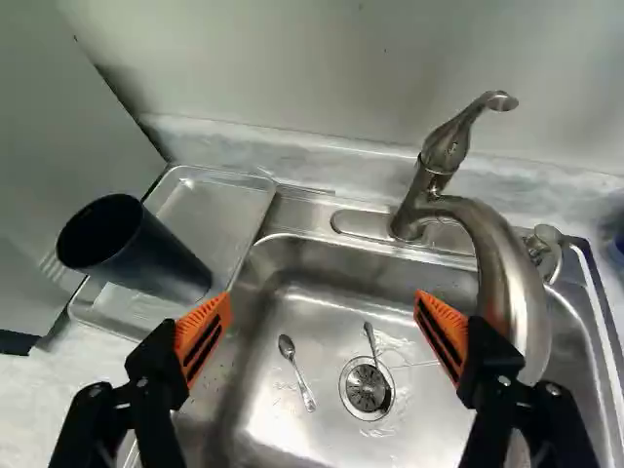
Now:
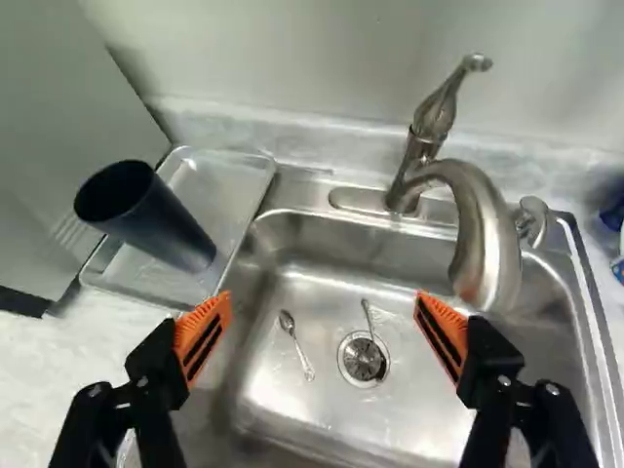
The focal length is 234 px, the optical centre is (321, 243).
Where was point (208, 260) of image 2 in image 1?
[203, 291]
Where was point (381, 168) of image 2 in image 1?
[385, 189]
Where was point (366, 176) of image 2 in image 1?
[369, 198]
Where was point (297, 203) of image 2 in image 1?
[298, 226]
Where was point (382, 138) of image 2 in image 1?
[387, 161]
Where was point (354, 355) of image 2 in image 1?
[357, 383]
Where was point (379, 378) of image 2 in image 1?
[384, 410]
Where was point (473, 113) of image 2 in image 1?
[483, 137]
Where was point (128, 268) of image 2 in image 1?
[119, 298]
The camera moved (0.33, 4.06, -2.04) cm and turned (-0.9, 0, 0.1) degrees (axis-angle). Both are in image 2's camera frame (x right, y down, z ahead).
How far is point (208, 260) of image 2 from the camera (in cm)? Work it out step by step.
Same point in image 1: (203, 291)
Lens distortion: small
Corrected for the turn = (203, 291) rotated by (0.9, 0, -0.1) degrees = (203, 287)
Disparity in y = 287 − 260 = 27 px
Pixels from centre = 287 − 243 = 44 px
Depth = (focal length × move down − pixels from centre × move ahead) / disparity = (234 × 4.06 − 44 × (-2.04)) / 27 = (950.04 − (-89.76)) / 27 = 1039.8 / 27 = 38.5 cm
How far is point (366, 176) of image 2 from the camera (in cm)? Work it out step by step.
Same point in image 1: (369, 198)
Lens distortion: small
Corrected for the turn = (369, 198) rotated by (0.9, 0, -0.1) degrees = (369, 194)
Disparity in y = 194 − 176 = 18 px
Pixels from centre = 194 − 243 = -49 px
Depth = (focal length × move down − pixels from centre × move ahead) / disparity = (234 × 4.06 − (-49) × (-2.04)) / 18 = (950.04 − 99.96) / 18 = 850.08 / 18 = 47.2 cm
